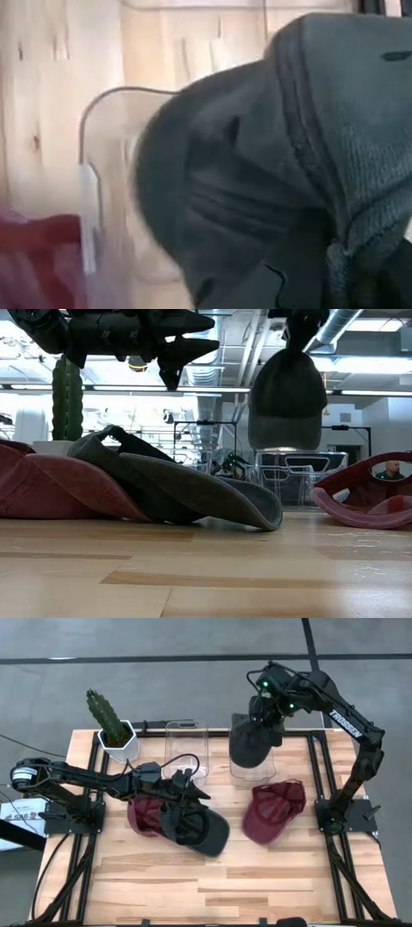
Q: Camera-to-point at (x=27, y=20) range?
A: approx. 408 millimeters
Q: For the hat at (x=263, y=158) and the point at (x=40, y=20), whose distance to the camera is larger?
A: the point at (x=40, y=20)
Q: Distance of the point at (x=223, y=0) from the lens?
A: approx. 417 millimeters
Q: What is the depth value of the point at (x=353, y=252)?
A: approx. 80 millimeters
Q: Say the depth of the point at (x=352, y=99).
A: approx. 91 millimeters
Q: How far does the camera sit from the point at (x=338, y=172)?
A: approx. 88 millimeters
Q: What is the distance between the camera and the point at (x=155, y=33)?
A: approx. 413 millimeters
